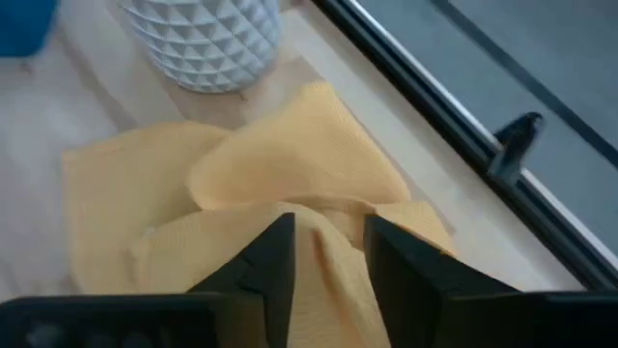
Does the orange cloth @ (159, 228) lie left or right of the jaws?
left

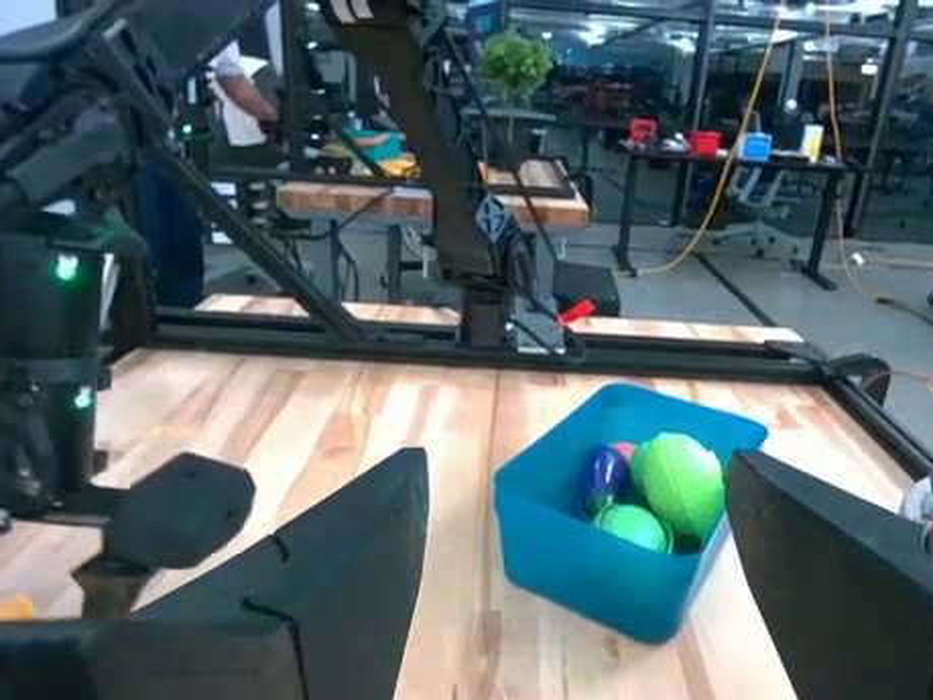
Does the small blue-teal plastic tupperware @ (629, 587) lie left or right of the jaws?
right

